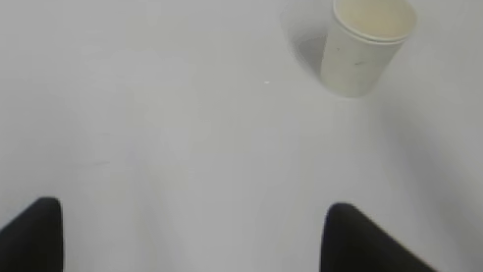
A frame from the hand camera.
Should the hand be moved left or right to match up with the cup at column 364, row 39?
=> right
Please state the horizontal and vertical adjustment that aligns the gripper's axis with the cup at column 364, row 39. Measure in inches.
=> right 5.5 inches / down 1.0 inches
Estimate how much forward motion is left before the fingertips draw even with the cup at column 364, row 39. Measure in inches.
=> 11.3 inches
